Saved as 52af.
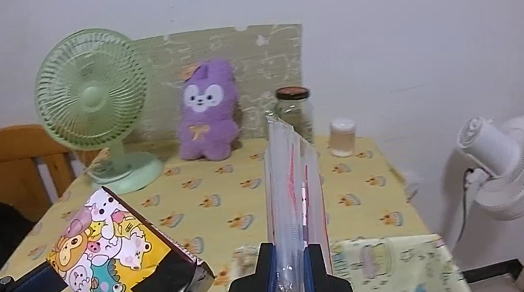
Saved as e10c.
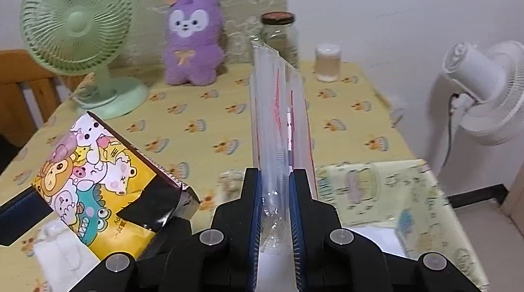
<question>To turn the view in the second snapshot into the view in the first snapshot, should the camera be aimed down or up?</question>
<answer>up</answer>
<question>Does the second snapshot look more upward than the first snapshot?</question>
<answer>no</answer>
